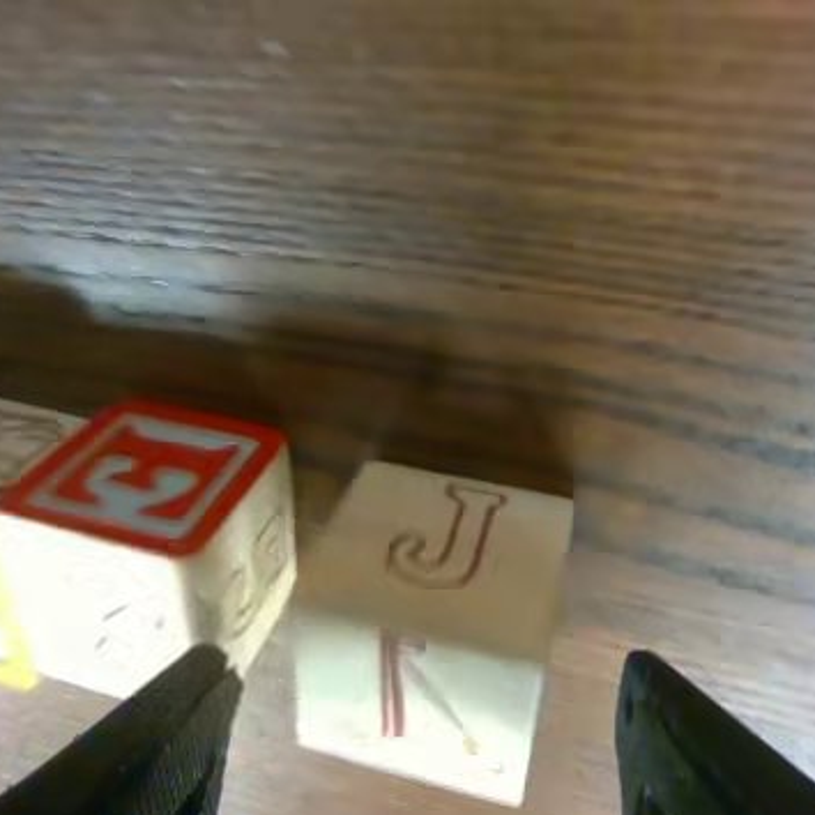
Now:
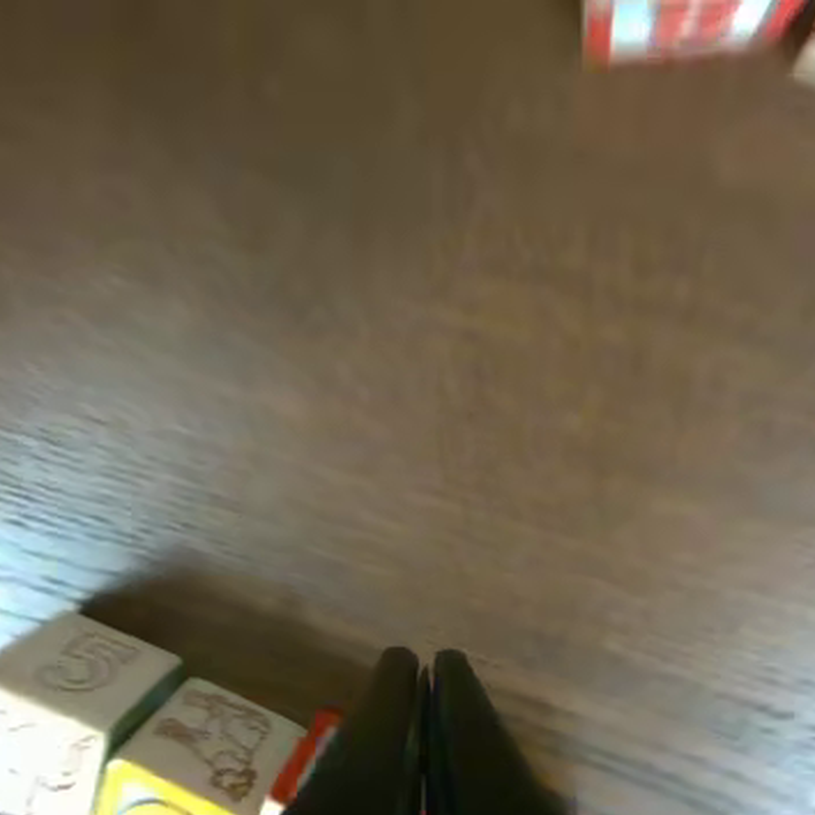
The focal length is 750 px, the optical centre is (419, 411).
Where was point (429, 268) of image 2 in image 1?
out of view
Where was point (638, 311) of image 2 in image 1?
out of view
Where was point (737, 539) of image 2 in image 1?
out of view
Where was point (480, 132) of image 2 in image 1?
out of view
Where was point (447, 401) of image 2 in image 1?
out of view
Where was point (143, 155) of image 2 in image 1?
out of view
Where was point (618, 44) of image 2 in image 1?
out of view
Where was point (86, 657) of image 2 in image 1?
out of view
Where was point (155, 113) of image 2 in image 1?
out of view
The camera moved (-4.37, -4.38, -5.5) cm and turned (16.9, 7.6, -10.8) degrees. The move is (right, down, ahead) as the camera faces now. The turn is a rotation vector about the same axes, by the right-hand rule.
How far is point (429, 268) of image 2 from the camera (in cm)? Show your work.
Same point in image 1: out of view, so can't triangulate
Estimated depth ≈ 14.4 cm
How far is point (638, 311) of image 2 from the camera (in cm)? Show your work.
Same point in image 1: out of view, so can't triangulate
Estimated depth ≈ 13.6 cm
